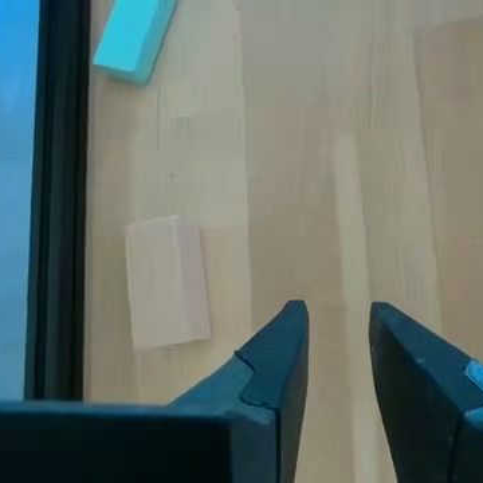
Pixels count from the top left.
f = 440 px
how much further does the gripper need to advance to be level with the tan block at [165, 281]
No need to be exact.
about 0.08 meters
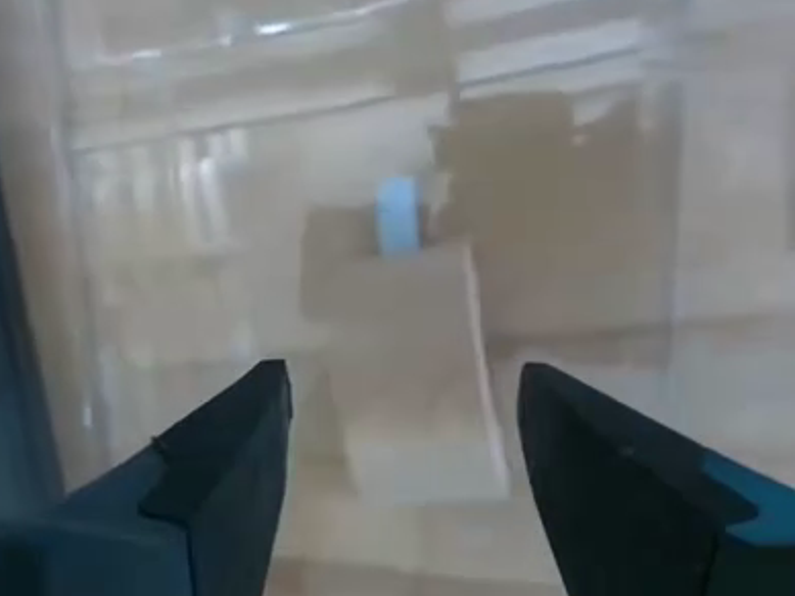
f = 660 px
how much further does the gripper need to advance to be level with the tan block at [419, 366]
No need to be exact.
about 0.05 meters
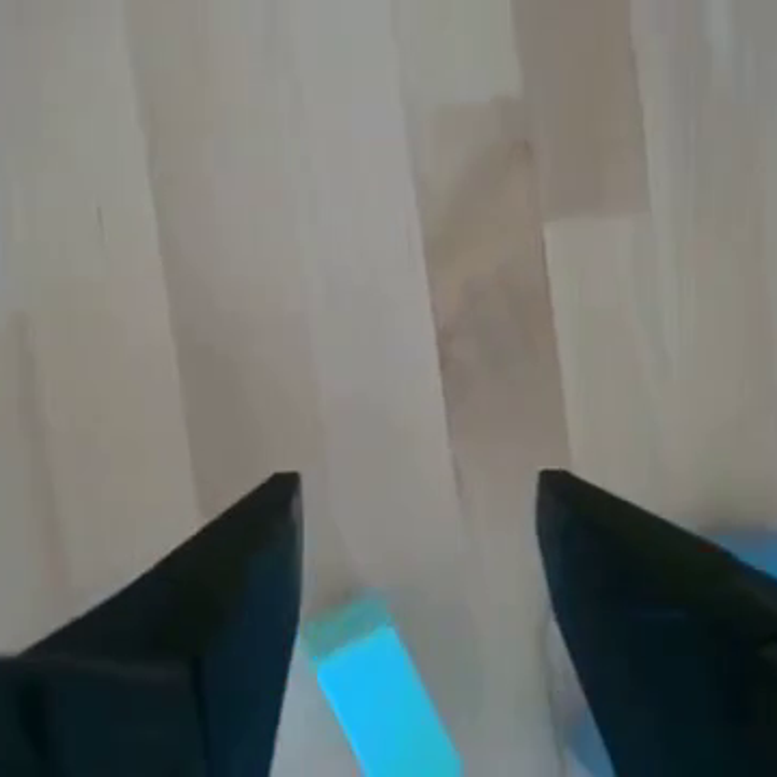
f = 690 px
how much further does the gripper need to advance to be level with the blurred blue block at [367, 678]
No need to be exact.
about 0.08 meters
